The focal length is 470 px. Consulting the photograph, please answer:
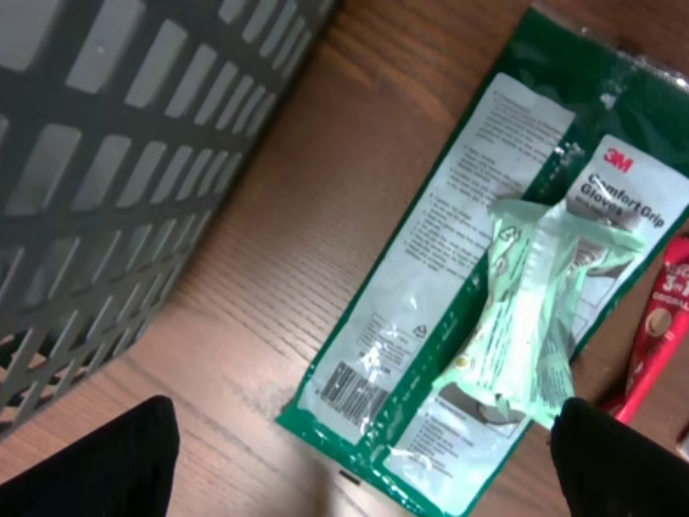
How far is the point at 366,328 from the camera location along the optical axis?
290 millimetres

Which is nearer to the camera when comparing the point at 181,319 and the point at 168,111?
the point at 168,111

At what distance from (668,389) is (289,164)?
273 millimetres

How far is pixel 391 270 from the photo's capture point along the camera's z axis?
11.18 inches

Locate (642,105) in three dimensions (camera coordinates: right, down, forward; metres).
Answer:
(0.165, -0.085, 0.252)

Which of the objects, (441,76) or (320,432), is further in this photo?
(320,432)

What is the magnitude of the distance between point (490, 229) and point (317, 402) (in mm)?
154

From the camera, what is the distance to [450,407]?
285 millimetres

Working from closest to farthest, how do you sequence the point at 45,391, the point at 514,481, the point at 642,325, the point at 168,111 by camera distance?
the point at 168,111 → the point at 45,391 → the point at 642,325 → the point at 514,481

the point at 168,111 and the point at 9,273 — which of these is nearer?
the point at 9,273

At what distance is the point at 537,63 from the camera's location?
261 mm

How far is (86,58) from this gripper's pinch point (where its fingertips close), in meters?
0.10

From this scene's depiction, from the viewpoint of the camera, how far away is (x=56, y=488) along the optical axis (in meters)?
0.06

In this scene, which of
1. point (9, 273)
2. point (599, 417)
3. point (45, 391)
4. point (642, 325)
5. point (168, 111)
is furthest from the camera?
point (642, 325)

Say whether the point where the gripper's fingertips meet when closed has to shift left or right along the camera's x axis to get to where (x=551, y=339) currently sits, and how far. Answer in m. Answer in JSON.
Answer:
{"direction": "right", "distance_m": 0.108}

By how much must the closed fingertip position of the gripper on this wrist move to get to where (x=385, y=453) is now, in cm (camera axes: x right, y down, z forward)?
(2.4, 9.0, 20.1)

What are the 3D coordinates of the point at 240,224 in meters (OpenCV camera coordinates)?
(-0.068, -0.022, 0.310)

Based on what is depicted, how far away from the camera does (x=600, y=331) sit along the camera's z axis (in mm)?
277

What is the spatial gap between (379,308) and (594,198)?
5.46 inches

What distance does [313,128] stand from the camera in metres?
0.30

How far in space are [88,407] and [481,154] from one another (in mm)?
326

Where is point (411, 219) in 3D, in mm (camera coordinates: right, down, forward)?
(40, -24, 280)

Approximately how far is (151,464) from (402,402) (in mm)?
218

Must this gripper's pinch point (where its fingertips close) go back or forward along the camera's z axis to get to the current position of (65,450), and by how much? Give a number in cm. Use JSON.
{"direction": "back", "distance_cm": 2.3}

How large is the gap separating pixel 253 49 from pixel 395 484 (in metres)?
0.26

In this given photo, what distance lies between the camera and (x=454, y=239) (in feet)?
0.90

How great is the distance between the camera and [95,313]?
0.20m
